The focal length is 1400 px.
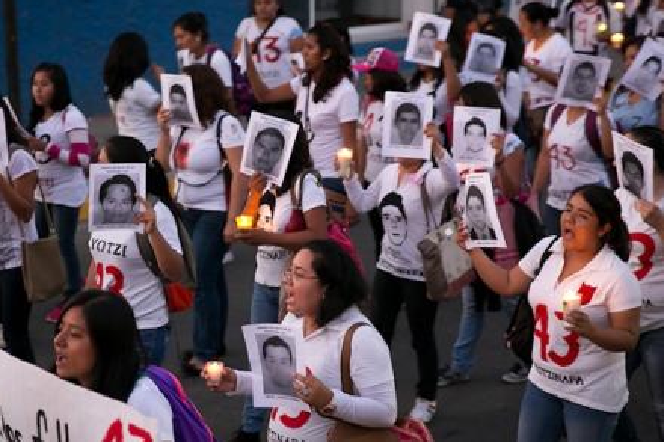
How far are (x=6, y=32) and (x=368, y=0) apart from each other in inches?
311

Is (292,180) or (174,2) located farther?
(174,2)

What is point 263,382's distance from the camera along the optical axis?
5012mm

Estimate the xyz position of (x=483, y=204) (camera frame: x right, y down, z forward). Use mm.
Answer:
(651, -71, 6031)

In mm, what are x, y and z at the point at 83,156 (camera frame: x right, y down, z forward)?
(-1584, -414, 8929)

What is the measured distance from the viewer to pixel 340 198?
746 centimetres

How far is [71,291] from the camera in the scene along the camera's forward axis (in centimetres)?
964

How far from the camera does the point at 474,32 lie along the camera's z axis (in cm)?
1085

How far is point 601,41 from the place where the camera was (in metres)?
13.2

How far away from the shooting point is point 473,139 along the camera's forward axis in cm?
738

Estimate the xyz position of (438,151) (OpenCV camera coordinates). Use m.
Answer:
(0.55, -0.36, 7.24)

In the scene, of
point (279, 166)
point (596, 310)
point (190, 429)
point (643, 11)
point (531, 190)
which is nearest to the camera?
point (190, 429)

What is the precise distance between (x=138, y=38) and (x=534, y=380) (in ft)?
16.2

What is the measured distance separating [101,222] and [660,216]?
8.44 feet

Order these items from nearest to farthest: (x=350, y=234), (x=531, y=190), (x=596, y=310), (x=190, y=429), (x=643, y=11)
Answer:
1. (x=190, y=429)
2. (x=596, y=310)
3. (x=531, y=190)
4. (x=350, y=234)
5. (x=643, y=11)

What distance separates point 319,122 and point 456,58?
1.91 metres

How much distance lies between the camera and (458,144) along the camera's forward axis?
742 centimetres

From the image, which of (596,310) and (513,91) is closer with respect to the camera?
(596,310)

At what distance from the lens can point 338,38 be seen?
8.81m

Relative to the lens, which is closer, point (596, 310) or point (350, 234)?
point (596, 310)

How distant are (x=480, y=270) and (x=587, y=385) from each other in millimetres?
813

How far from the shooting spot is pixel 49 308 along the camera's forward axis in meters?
9.81

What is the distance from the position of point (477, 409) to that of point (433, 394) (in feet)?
1.19
